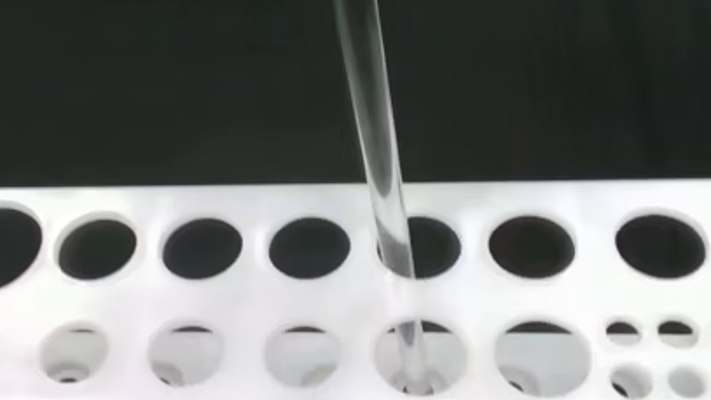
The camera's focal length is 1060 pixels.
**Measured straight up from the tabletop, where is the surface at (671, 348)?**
It's 3.5 inches up.

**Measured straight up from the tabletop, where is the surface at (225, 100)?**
It's 0.0 inches up.

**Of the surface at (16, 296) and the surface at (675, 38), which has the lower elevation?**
It's the surface at (675, 38).

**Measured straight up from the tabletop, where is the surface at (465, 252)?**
It's 3.5 inches up.

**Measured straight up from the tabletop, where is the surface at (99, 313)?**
Its height is 3.4 inches.

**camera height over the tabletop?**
It's 12.4 inches up.

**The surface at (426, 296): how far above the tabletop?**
Its height is 3.5 inches.

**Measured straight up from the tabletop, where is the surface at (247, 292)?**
It's 3.5 inches up.

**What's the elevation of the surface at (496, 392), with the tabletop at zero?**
Its height is 3.6 inches.

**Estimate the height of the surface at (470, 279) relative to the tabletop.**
Its height is 3.5 inches.

